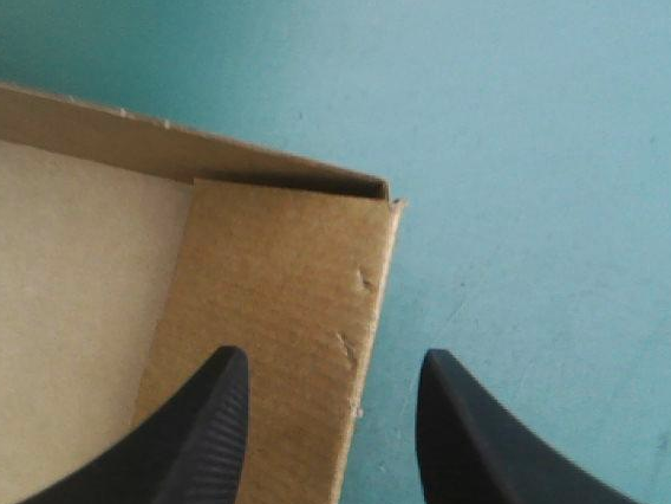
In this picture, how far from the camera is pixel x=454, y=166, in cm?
27.9 centimeters
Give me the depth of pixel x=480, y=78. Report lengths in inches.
11.1 inches
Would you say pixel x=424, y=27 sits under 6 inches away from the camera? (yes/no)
no
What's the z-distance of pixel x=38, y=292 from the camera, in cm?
25.6 centimeters
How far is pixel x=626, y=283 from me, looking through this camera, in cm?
28.4 centimeters
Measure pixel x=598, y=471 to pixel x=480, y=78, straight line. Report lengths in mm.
193 millimeters
